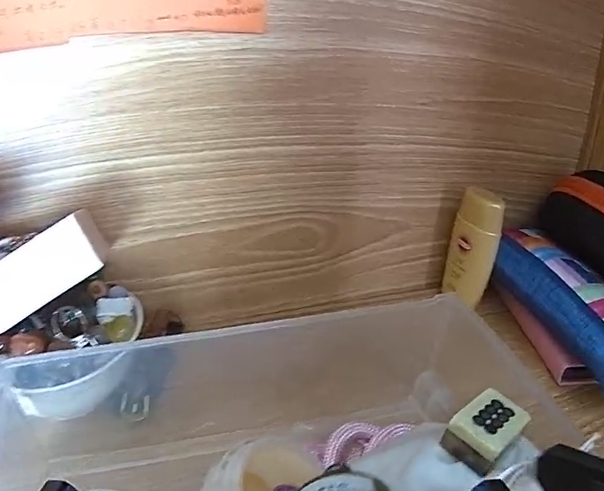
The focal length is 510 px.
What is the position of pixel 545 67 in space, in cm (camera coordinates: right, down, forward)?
(20.9, -16.4, 39.3)

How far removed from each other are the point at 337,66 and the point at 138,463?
281 mm

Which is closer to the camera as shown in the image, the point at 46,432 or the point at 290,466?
the point at 290,466

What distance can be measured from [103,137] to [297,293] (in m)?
0.190

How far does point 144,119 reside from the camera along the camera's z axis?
304 millimetres

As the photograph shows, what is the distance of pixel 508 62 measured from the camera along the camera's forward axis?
38.0cm

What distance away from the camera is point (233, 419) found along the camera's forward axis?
28.1cm

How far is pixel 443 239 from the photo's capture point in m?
0.436

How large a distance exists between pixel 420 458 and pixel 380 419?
11.7cm

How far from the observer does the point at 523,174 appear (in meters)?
0.437

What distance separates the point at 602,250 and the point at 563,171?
125mm

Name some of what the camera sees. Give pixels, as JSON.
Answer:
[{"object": "clear plastic bin", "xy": [210, 342]}]

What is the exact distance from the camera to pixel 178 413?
27.1 centimetres

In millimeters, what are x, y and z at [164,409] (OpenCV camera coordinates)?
(-77, 90, 267)

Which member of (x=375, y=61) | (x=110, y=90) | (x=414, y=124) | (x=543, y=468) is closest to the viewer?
(x=543, y=468)

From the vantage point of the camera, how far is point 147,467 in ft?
0.827

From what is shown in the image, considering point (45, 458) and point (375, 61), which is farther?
point (375, 61)

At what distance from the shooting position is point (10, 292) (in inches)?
9.39
